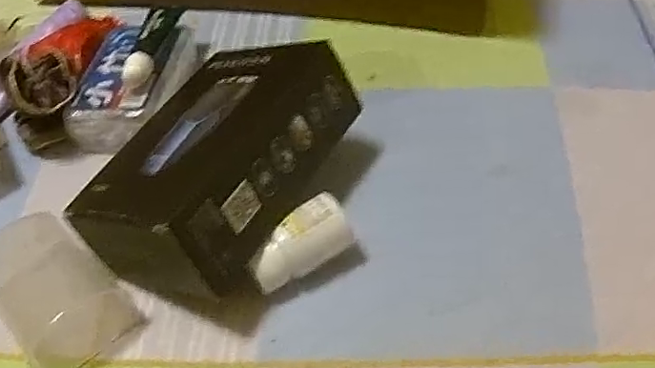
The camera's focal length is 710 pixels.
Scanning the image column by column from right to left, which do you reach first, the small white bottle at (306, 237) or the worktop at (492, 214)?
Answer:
the worktop
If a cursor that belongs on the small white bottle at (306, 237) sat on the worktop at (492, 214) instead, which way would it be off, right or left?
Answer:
right
